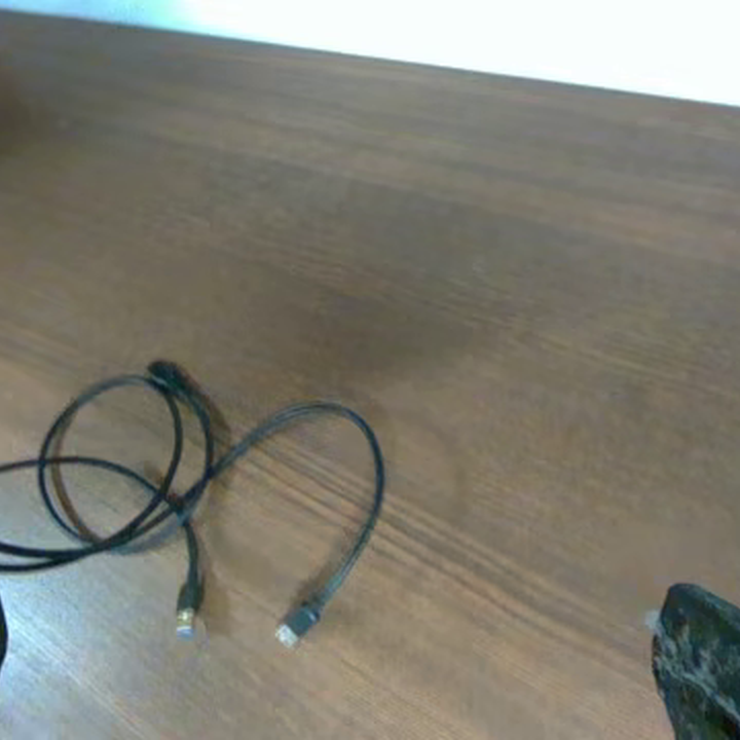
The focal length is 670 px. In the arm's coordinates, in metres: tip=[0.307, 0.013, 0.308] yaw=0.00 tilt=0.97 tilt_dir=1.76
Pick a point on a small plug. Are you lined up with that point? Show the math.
Small plug: pixel (297, 623)
Where the gripper would land if lowered vertically: (493, 713)
Gap right in the picture ≈ -0.114 m
Gap up in the picture ≈ 0.051 m
Picture right, in the arm's axes = (cos(yaw), sin(yaw)) = (cos(0.00), sin(0.00)) = (1.000, 0.000)
Picture up, in the arm's axes = (-sin(yaw), cos(yaw)) = (0.000, 1.000)
Move = gap right × picture right + gap up × picture up = -0.114 × (1.000, 0.000) + 0.051 × (0.000, 1.000) = (-0.114, 0.051) m
New position = tip + move = (0.307, 0.013) + (-0.114, 0.051) = (0.193, 0.064) m
Distance to move = √((-0.114)² + 0.051²) = 0.125 m
Lined up (within 0.02 m)? 0.125 ≥ 0.02, so no
